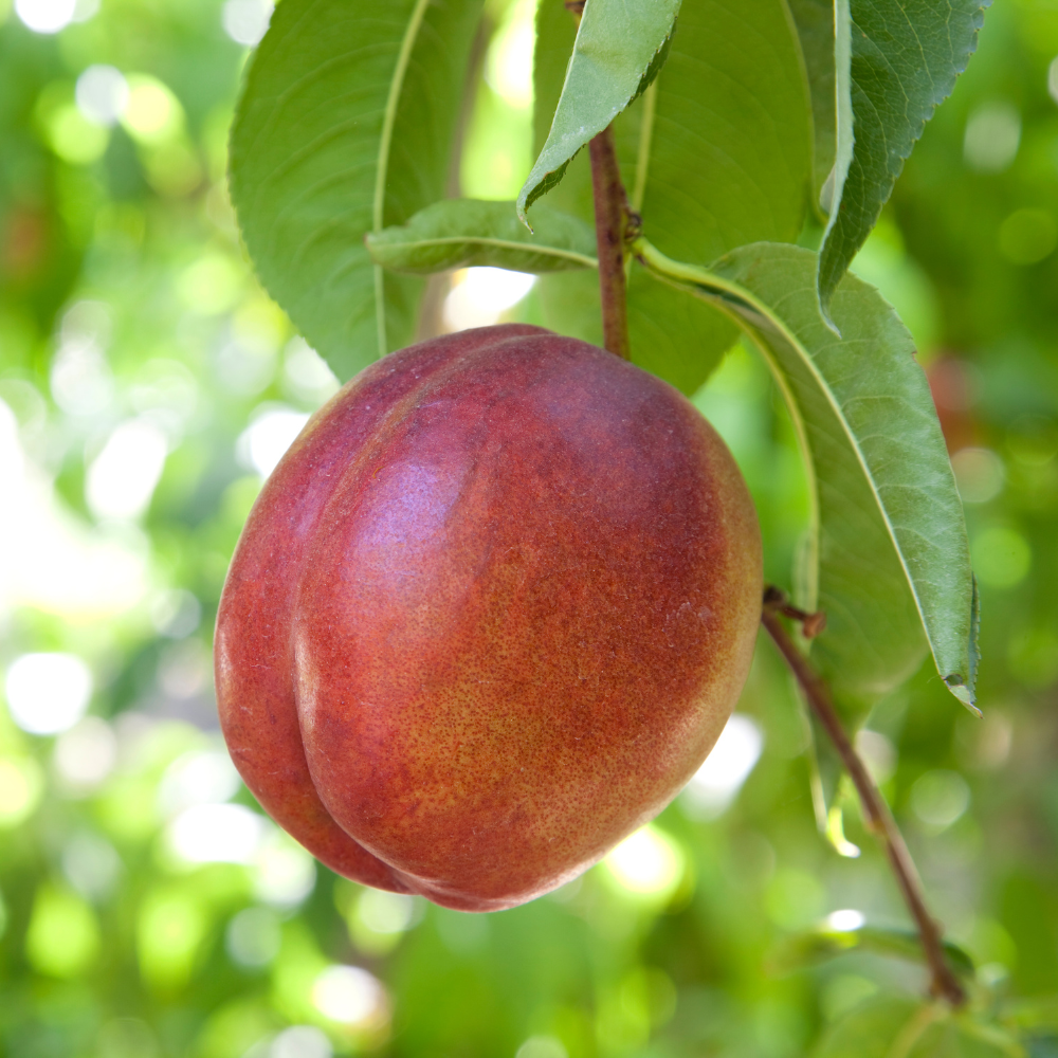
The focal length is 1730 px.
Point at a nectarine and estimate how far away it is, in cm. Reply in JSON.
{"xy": [487, 617], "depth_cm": 18.4}
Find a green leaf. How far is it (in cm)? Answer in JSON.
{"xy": [859, 469], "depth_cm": 21.6}
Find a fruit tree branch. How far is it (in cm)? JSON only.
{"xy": [869, 797], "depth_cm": 25.4}
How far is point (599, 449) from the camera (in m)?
0.19
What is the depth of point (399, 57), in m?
0.25
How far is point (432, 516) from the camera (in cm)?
18.8
